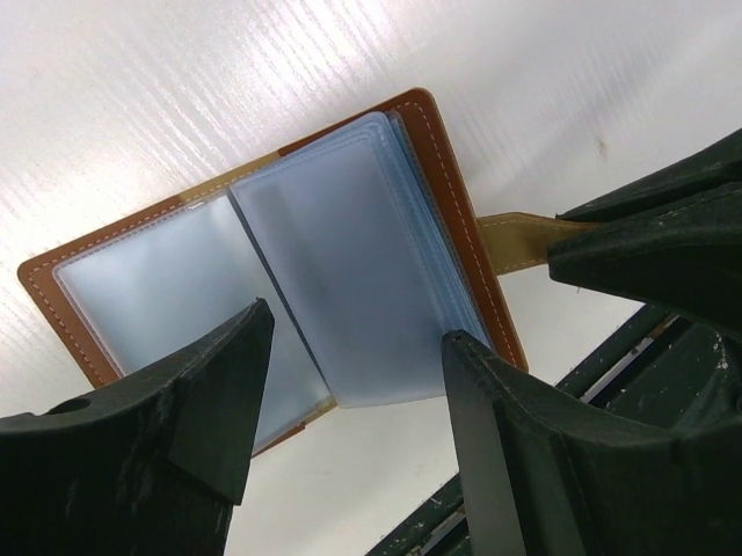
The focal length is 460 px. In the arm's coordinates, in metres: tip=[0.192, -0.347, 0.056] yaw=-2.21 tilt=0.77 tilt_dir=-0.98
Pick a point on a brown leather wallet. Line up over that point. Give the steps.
Brown leather wallet: pixel (413, 104)
Spot straight below the gripper: (345, 330)
Offset right in the image ≈ 0.015 m
Offset up in the image ≈ 0.072 m
Image right, in the arm's axes = (cos(yaw), sin(yaw)) = (cos(-2.21), sin(-2.21)) = (-0.597, -0.803)
Image up, in the arm's axes = (-sin(yaw), cos(yaw)) = (0.803, -0.597)
Move = offset right · image right + offset up · image up = 0.015 · (-0.597, -0.803) + 0.072 · (0.803, -0.597) = (0.049, -0.055) m
Goal = tip + move = (0.192, -0.347) + (0.049, -0.055) = (0.241, -0.402) m
Distance to move = √(0.049² + (-0.055)²) = 0.074 m
Lined up before the move (within 0.02 m)? 0.074 ≥ 0.02, so no
